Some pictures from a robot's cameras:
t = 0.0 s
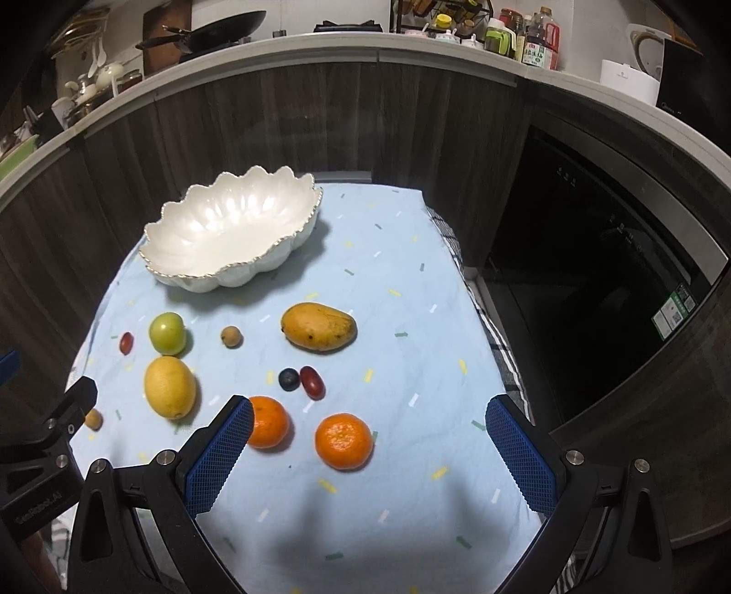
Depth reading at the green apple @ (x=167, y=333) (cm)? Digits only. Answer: 24.3
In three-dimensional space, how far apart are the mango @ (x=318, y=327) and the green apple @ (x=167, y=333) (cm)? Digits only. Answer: 16.8
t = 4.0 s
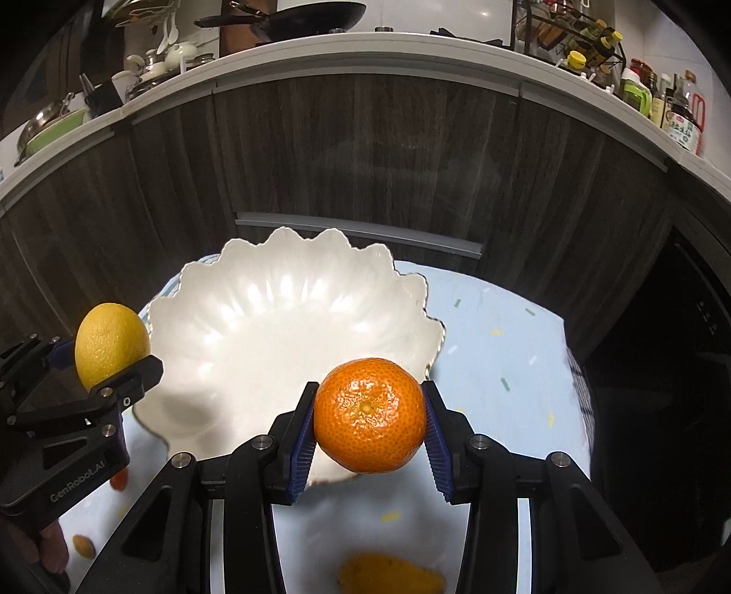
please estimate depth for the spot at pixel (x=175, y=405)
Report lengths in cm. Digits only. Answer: 19.8
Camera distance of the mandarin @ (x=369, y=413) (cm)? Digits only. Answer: 8.8
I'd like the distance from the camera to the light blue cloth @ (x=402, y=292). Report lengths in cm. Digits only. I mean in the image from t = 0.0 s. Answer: 33.3
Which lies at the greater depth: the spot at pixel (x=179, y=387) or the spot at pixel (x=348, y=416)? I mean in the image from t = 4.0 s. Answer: spot at pixel (x=179, y=387)
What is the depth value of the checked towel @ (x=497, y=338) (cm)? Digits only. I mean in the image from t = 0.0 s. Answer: 30.2
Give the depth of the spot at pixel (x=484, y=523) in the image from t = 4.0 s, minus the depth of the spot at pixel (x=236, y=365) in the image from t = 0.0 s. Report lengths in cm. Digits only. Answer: -22.3
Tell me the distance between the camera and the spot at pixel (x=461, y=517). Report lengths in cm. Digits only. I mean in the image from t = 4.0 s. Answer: 17.3
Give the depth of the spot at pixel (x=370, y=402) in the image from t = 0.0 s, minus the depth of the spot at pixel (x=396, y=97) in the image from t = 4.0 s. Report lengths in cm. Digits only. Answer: -11.7
